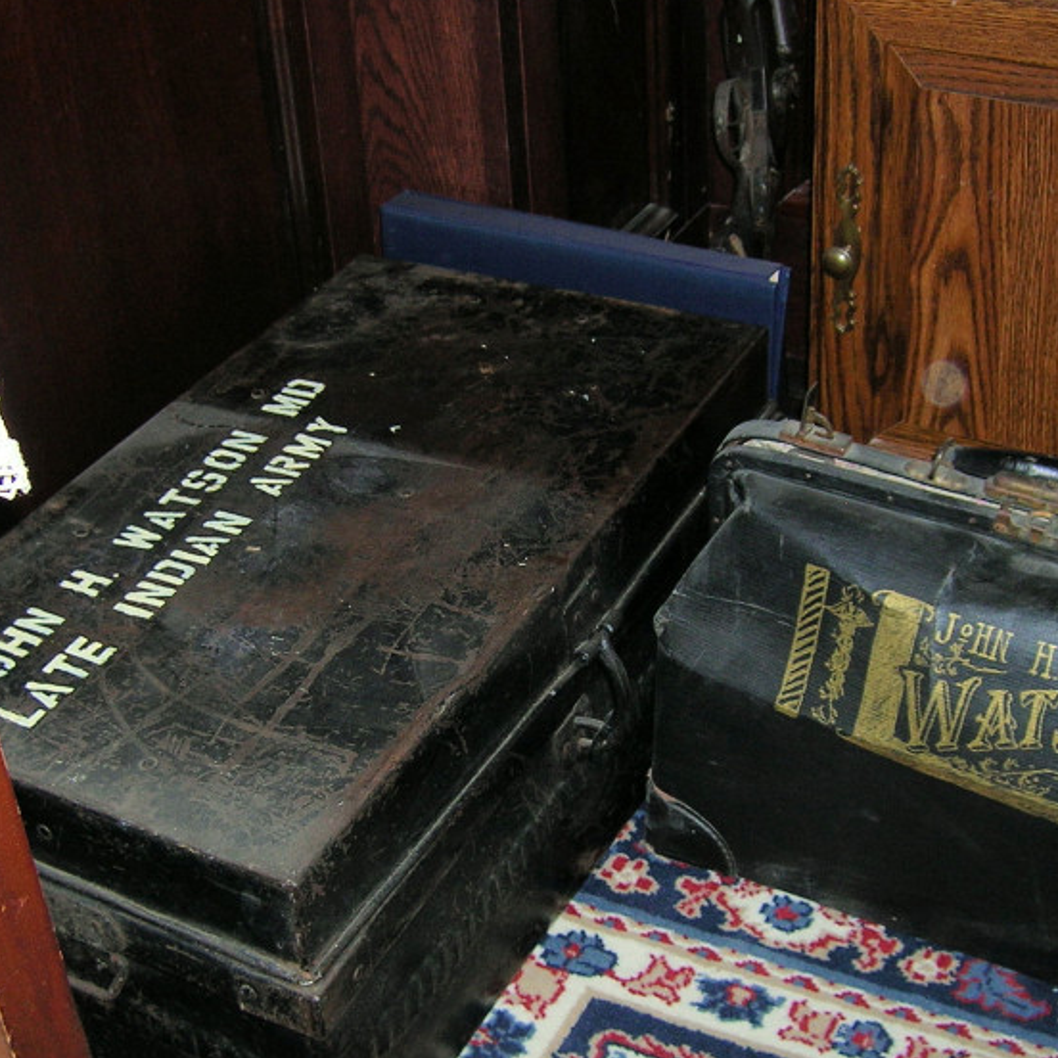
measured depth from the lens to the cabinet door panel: 180 cm
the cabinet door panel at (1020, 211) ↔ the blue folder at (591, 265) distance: 30 cm
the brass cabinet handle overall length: 12 cm
